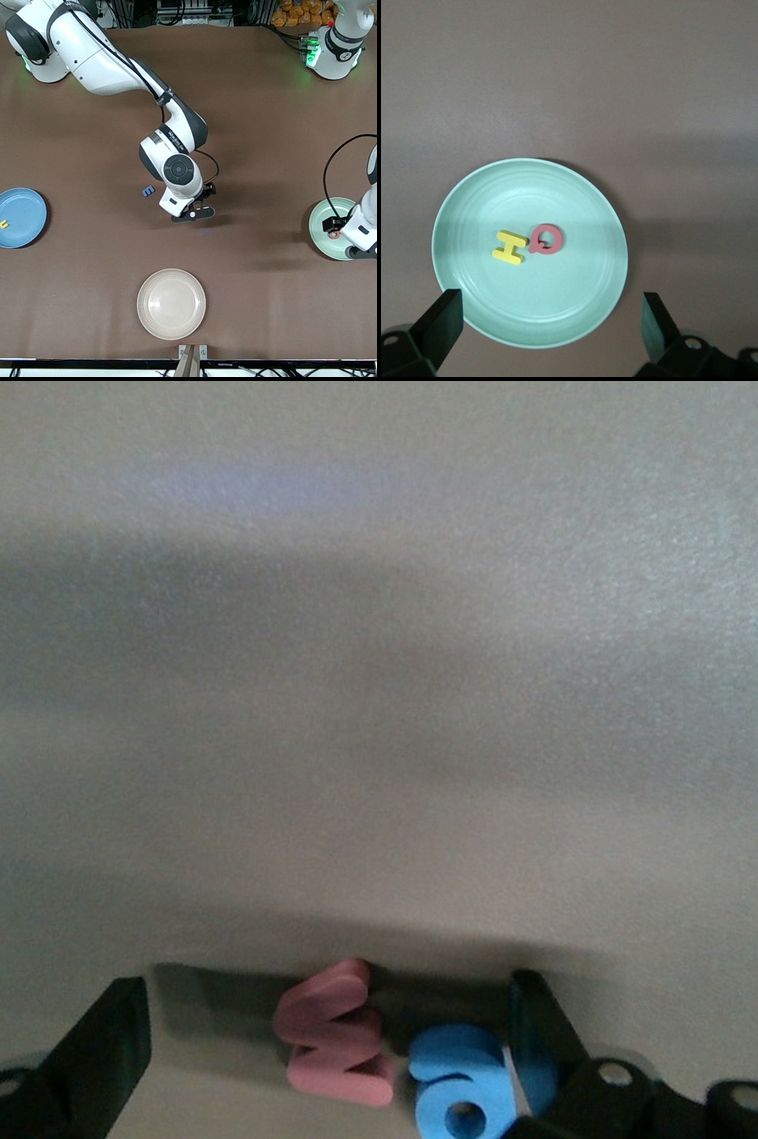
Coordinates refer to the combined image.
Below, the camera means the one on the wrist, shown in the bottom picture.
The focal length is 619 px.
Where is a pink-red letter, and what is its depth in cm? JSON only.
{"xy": [335, 1050], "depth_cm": 14.4}
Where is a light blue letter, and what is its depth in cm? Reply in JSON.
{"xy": [462, 1099], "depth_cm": 14.3}
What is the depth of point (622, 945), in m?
0.14
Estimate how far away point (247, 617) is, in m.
0.13
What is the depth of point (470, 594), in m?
0.12
